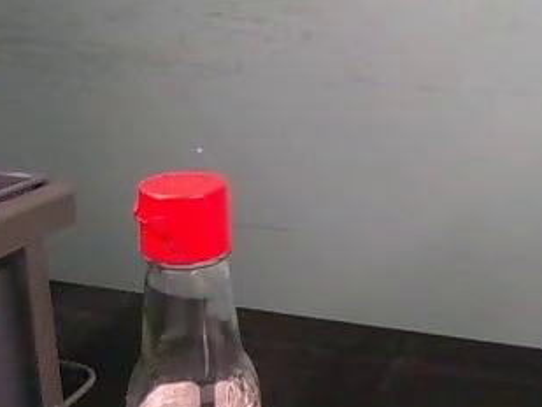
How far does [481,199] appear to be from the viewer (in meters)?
0.744

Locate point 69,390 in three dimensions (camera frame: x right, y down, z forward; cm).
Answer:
(-12.1, 11.2, 42.3)

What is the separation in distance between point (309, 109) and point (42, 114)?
0.351m

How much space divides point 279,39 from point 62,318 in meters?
0.400

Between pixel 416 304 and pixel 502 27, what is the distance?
0.330 meters

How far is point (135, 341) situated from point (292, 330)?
0.107m

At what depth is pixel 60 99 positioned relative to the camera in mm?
878

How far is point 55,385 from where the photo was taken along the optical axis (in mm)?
259

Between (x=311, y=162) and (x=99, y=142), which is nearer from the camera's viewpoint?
(x=311, y=162)

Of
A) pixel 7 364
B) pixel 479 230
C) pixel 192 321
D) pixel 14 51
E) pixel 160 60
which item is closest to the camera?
pixel 192 321

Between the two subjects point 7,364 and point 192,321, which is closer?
point 192,321

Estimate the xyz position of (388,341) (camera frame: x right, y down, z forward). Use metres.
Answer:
(0.080, 0.094, 0.467)

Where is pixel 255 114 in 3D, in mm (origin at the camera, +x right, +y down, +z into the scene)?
(-17, -102, 801)

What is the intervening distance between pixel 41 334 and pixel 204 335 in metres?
0.064

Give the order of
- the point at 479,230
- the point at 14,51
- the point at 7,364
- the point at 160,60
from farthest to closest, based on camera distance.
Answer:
1. the point at 14,51
2. the point at 160,60
3. the point at 479,230
4. the point at 7,364

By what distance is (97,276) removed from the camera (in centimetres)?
94.3

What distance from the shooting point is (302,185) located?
80.8cm

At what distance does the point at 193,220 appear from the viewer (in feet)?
0.690

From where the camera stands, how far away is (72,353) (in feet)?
1.545

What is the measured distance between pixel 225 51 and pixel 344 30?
14.1 cm

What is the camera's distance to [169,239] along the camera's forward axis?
21.2cm

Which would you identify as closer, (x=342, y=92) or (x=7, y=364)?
(x=7, y=364)

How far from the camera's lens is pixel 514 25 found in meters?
0.677
